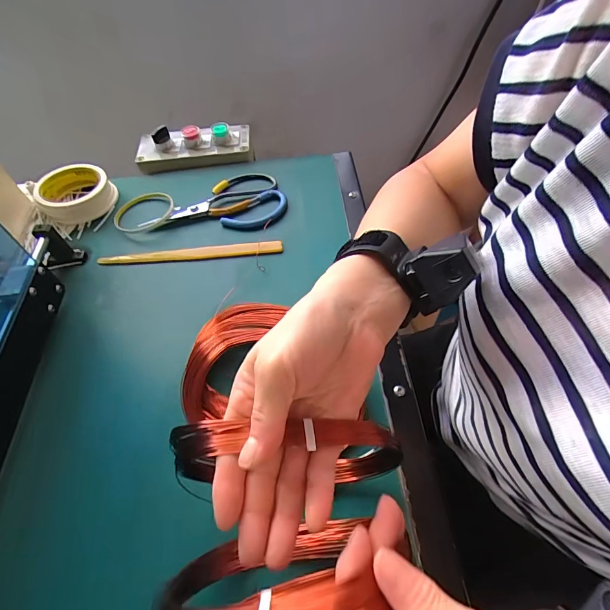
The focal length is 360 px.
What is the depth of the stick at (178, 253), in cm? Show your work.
Endpoints: (98, 262), (282, 246)
Physical size: about 23.0 cm
Size in pixels = sqrt((282 - 98)^2 + (262 - 246)^2) = 185 px
Depth = focal length * physical size / size in pixels = 360 * 23.0 / 185 = 44.8 cm
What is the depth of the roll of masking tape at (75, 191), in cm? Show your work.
Endpoints: (32, 194), (118, 194)
Physical size: about 12.0 cm
Size in pixels = 118 - 32 = 86 px
Depth = focal length * physical size / size in pixels = 360 * 12.0 / 86 = 50.2 cm
